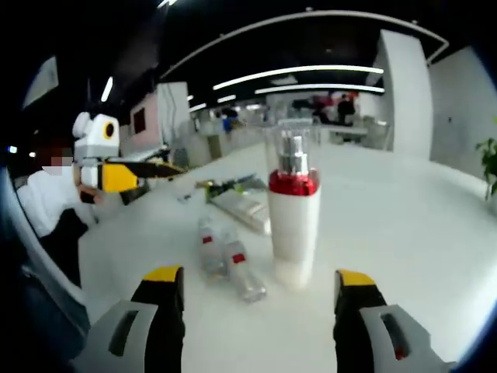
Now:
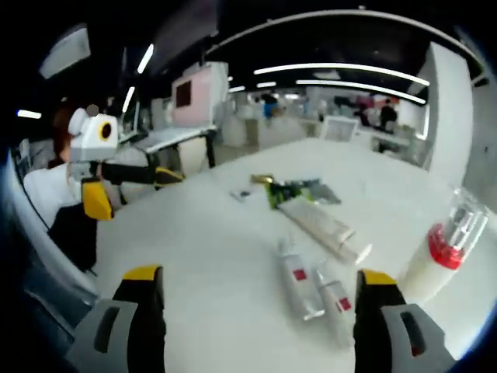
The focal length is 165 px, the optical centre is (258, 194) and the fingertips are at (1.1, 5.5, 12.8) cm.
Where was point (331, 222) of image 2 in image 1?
[246, 203]
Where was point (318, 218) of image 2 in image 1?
[236, 202]
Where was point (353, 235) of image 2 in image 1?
[263, 208]
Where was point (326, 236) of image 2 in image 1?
[240, 213]
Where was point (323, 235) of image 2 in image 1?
[239, 213]
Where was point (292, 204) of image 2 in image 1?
[221, 196]
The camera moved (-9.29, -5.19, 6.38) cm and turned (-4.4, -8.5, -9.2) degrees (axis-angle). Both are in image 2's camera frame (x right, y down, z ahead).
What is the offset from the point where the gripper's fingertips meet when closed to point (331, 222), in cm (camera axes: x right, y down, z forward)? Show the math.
Same point in image 1: (246, 203)
Lens distortion: too large to triangulate
Depth by eye: about 24.2 cm
Right of the camera: about 11.5 cm
Down from the camera: about 4.5 cm
Offset = (right, down, depth) - fingertips = (11.5, 4.5, 24.2) - (1.1, 5.5, 12.8) = (10.4, -1.0, 11.4) cm
Would closing now pinch that exact spot? no
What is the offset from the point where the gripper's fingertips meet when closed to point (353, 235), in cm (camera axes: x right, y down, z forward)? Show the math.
Same point in image 1: (263, 208)
Lens distortion: too large to triangulate
Depth by eye: about 20.6 cm
Right of the camera: about 13.8 cm
Down from the camera: about 6.1 cm
Offset = (right, down, depth) - fingertips = (13.8, 6.1, 20.6) - (1.1, 5.5, 12.8) = (12.7, 0.6, 7.8) cm
Would closing now pinch that exact spot? no
